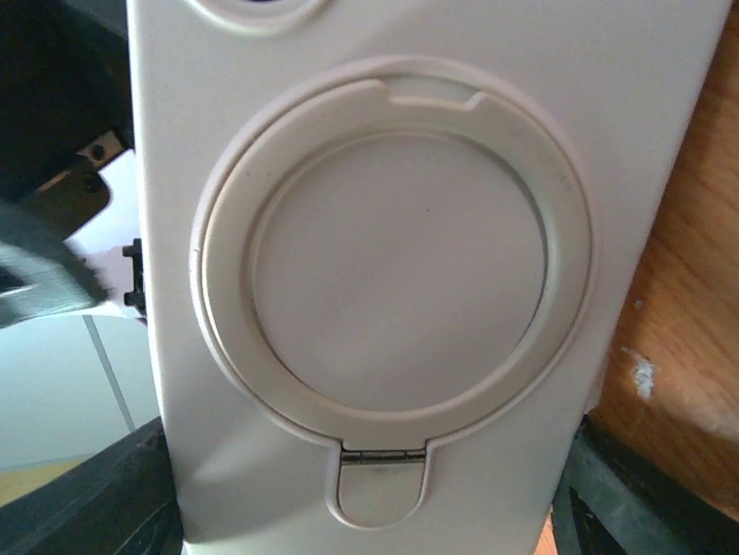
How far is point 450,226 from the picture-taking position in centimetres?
6.5

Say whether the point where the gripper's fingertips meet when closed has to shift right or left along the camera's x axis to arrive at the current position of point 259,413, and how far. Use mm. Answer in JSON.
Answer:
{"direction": "left", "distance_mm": 20}

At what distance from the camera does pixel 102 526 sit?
7.1 centimetres

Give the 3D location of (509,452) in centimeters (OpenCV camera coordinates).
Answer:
(2.6, 3.3, 8.3)

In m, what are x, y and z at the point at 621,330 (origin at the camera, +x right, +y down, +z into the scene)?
(0.045, 0.010, 0.079)

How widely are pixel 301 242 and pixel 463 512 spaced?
0.214 ft

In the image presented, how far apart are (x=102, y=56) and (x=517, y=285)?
136 millimetres

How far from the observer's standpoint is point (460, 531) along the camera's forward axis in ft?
0.31

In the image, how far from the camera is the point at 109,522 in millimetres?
72

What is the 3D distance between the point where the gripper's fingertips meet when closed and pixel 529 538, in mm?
41

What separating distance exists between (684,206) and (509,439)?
0.157 feet

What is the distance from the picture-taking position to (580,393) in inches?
3.13

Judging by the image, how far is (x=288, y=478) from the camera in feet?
0.27

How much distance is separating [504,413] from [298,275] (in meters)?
0.04

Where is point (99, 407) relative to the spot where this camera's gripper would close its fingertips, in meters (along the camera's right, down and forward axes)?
(-0.774, 0.346, 1.189)

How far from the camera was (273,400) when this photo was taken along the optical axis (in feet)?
0.24

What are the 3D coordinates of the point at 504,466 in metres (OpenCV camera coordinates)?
(0.025, 0.036, 0.085)

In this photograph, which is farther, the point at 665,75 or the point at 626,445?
the point at 626,445

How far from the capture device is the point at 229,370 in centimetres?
7.0

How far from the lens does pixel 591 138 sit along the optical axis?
0.195 feet

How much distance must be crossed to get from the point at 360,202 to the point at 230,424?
0.04m

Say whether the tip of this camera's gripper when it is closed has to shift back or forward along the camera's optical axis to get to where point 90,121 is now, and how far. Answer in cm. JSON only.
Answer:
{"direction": "forward", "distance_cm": 6.2}

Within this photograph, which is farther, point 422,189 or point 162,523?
point 162,523

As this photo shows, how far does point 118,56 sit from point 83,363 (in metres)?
1.33

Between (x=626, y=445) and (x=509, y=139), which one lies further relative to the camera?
(x=626, y=445)
